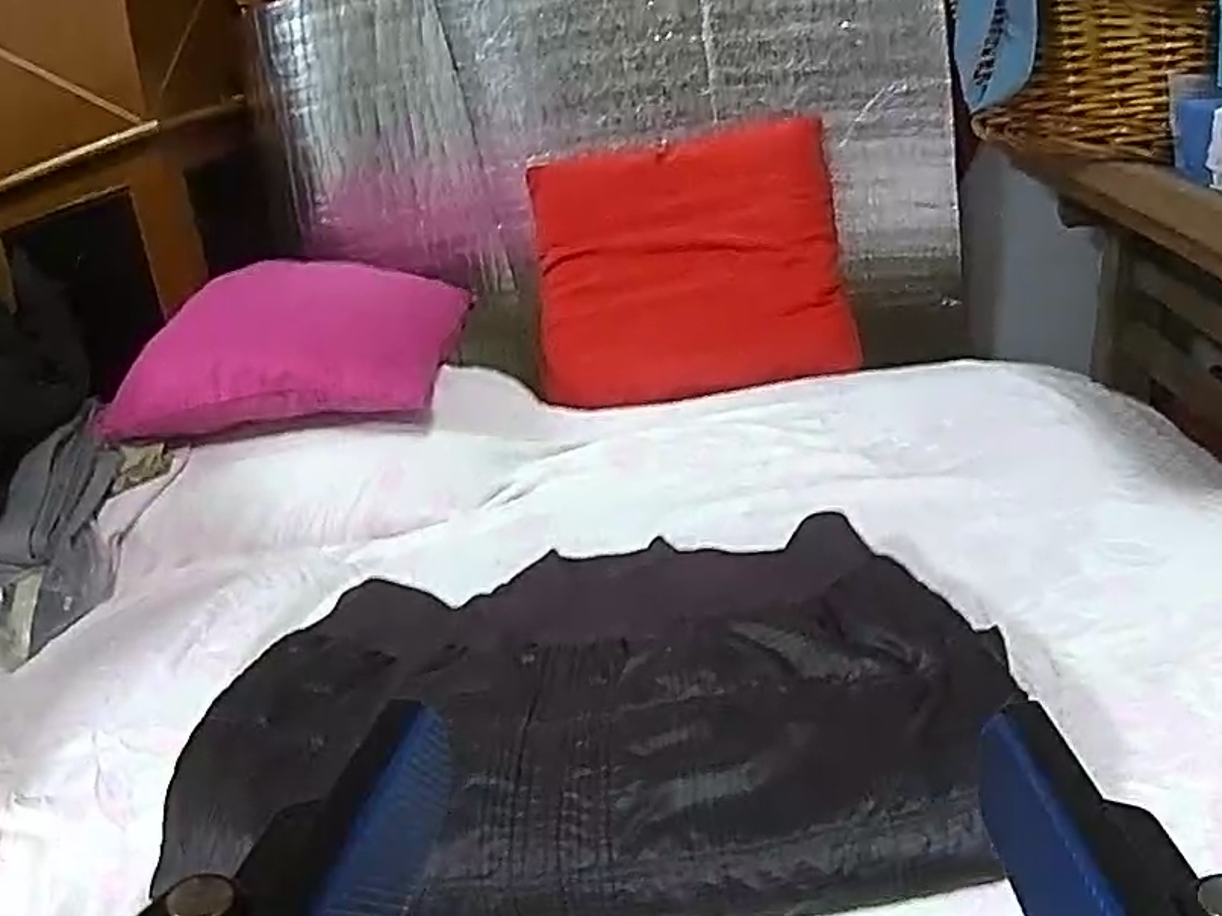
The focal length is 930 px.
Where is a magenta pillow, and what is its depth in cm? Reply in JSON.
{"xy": [279, 339], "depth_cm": 92.1}
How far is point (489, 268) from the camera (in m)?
1.34
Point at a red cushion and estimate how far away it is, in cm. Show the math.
Location: (683, 264)
Edge pixels: (540, 289), (836, 241)
Span in pixels = √((836 - 540)² + (289 - 241)²) = 300 px
Real span ≈ 39.3 cm
Distance = focal length × real span / span in pixels = 930 × 39.3 / 300 = 121.8 cm
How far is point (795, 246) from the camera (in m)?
1.17
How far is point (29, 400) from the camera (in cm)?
83.8
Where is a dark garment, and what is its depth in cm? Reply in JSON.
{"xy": [707, 735], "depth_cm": 49.0}
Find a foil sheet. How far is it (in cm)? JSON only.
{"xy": [414, 93], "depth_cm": 121.0}
